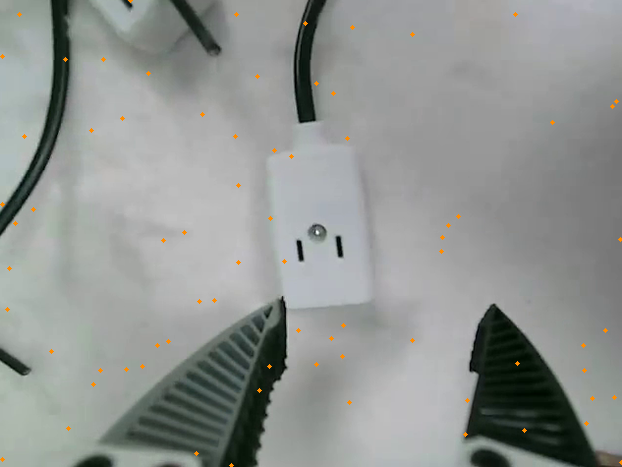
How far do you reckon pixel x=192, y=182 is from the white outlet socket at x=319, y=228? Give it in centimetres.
4.8
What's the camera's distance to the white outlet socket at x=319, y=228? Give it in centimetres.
14.7
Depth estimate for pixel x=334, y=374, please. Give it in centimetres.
16.2
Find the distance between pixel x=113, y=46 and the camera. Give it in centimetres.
15.0
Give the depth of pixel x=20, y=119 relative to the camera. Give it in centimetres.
16.1
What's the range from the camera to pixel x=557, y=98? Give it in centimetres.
13.2
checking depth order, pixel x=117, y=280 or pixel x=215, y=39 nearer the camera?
pixel x=215, y=39
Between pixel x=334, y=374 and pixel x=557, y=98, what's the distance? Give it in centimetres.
11.6
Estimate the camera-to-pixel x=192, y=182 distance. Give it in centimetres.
15.5
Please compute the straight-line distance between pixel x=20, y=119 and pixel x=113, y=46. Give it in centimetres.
4.6
